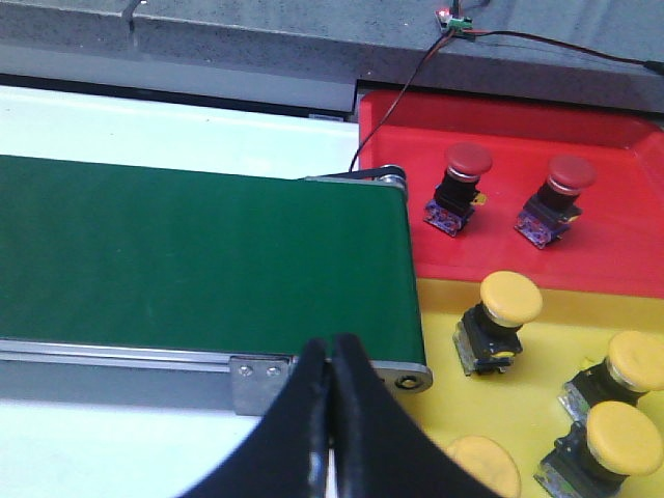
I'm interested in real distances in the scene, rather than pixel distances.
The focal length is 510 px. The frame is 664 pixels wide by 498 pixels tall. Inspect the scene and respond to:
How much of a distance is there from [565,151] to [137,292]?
0.46 meters

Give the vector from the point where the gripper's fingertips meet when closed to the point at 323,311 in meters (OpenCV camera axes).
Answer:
(-0.006, 0.013, 0.188)

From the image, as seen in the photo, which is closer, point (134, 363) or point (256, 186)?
point (134, 363)

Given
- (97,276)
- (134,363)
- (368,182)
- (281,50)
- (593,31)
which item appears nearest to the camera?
(134,363)

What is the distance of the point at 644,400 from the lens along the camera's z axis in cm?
35.8

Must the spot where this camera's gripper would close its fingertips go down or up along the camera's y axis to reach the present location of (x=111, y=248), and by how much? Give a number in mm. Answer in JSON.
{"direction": "up", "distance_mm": 25}

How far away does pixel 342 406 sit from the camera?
0.09m

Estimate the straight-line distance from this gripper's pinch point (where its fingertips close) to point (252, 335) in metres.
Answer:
0.18

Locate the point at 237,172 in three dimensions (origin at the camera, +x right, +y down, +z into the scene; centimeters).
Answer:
(-8.8, -6.2, 49.0)

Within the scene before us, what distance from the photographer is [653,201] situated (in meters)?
0.51

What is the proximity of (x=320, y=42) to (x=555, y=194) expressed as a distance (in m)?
0.25

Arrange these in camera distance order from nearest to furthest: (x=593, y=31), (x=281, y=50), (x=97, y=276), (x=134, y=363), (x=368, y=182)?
1. (x=134, y=363)
2. (x=97, y=276)
3. (x=368, y=182)
4. (x=281, y=50)
5. (x=593, y=31)

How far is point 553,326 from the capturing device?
0.39 meters

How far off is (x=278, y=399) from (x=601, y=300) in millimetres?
365

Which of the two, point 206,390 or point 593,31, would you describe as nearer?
point 206,390

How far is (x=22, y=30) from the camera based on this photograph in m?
0.49

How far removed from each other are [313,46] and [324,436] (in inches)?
18.29

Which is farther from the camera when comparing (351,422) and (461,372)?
(461,372)

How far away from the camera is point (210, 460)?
309mm

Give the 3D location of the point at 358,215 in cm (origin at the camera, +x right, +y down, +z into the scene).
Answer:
(2.1, -1.6, 36.3)

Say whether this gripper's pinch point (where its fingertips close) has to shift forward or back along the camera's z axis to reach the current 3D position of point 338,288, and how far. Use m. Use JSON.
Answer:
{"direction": "forward", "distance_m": 0.202}

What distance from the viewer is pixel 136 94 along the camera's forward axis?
55.7cm

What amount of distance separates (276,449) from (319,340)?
1.53 inches

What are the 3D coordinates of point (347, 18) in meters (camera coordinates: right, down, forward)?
(0.018, -0.220, 0.517)

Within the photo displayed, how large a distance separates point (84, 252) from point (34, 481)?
0.435 ft

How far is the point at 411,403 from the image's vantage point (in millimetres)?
342

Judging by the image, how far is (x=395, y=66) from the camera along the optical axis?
50.2cm
